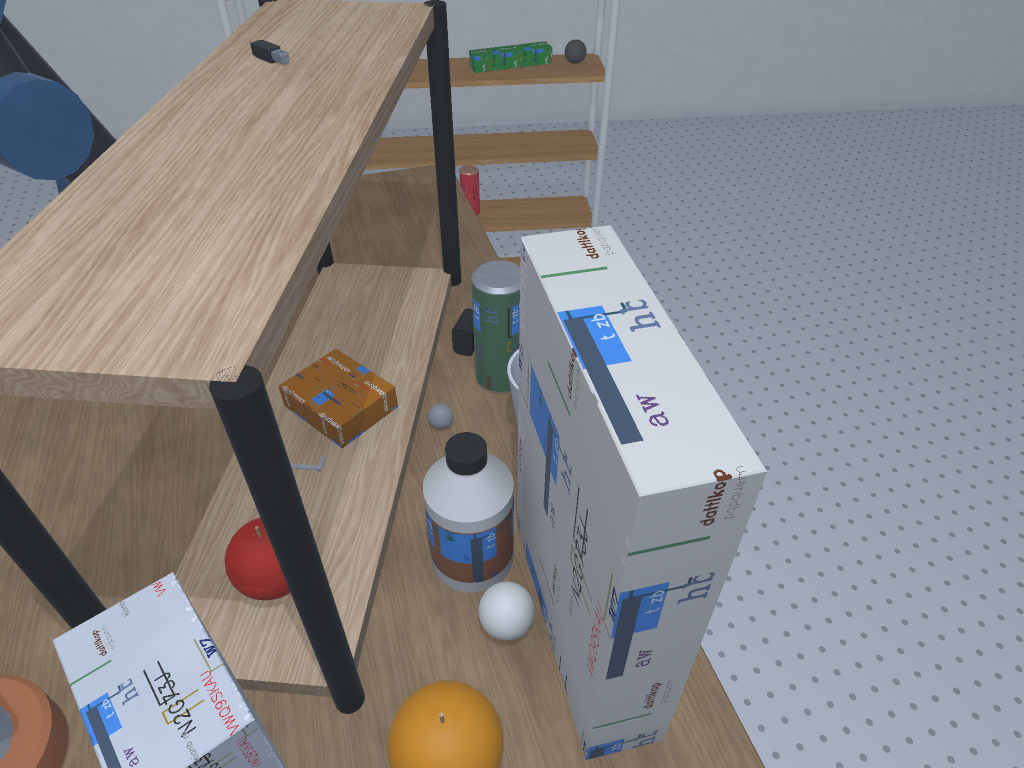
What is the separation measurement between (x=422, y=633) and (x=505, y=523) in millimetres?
111

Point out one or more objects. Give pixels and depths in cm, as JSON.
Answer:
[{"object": "box", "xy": [339, 397], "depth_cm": 68.2}, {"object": "plug", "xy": [269, 52], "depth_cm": 56.0}]

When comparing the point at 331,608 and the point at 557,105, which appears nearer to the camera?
the point at 331,608

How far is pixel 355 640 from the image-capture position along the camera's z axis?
538 mm

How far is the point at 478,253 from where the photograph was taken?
94.2 centimetres

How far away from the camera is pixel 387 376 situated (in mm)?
746

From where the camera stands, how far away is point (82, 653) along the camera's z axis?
36.4cm

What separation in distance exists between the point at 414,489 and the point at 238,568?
179 mm

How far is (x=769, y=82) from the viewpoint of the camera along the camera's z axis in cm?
293.3

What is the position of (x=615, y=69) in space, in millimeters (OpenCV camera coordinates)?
(406, -1234, 2837)

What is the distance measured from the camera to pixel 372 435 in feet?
2.25

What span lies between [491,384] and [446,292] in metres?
0.16

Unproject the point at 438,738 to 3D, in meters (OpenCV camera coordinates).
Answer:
(-0.045, 0.216, 0.439)

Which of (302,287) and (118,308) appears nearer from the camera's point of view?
(118,308)

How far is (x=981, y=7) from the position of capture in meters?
2.81

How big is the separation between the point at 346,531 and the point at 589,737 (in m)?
0.26

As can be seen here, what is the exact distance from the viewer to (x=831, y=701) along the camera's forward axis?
126.4cm

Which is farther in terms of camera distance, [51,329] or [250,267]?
[250,267]
